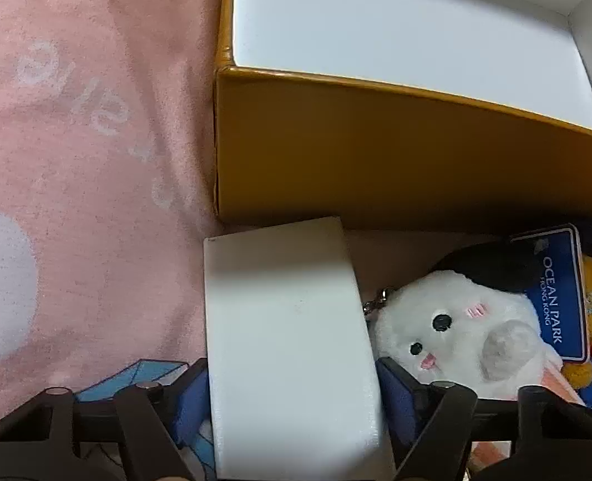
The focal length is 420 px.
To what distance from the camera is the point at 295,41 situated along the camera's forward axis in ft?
0.732

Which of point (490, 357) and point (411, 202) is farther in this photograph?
point (411, 202)

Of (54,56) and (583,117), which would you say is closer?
(54,56)

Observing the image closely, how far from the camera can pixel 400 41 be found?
0.241m

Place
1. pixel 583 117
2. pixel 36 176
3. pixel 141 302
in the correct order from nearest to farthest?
pixel 36 176
pixel 141 302
pixel 583 117

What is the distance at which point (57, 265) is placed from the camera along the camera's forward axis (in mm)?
119

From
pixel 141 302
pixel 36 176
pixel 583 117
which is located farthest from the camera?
pixel 583 117

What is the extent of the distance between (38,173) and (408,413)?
0.133 m

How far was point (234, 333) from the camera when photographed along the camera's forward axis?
129 mm

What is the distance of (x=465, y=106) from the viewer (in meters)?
0.101

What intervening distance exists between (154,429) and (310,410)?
0.055m

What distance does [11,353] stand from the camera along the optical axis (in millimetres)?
100

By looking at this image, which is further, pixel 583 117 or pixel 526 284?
pixel 583 117

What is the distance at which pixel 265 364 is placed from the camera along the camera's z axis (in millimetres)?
125

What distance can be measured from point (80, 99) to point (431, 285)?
149 mm

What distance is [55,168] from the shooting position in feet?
0.404

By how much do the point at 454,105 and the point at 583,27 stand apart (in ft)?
1.006

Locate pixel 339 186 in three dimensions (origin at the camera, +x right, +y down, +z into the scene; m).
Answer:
(0.016, -0.020, 0.152)

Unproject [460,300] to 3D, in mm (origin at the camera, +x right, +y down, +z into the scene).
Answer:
(62, 22, 149)

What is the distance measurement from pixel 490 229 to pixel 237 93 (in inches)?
6.28

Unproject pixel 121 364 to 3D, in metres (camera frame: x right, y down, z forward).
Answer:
(-0.060, 0.042, 0.132)

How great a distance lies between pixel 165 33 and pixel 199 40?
0.018m

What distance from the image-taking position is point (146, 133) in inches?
6.00
